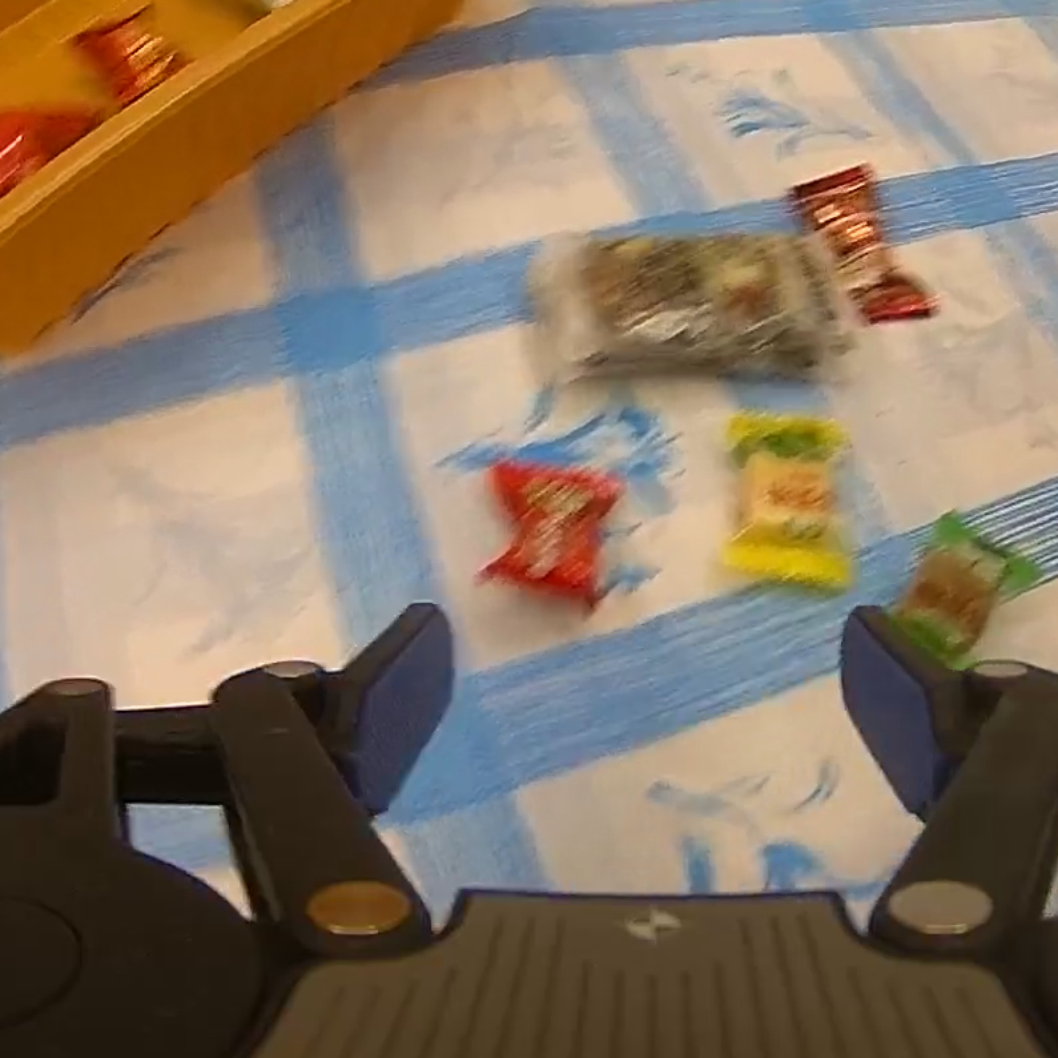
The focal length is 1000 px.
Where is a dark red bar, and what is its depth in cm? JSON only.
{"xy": [857, 246], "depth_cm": 29.2}
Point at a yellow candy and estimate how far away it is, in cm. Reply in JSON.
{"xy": [784, 506], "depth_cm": 23.9}
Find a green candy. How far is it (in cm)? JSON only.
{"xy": [957, 592], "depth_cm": 22.7}
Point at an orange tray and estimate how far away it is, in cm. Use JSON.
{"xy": [12, 73], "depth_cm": 31.5}
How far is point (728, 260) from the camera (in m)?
0.271
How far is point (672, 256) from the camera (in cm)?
26.8
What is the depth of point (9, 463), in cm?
22.6
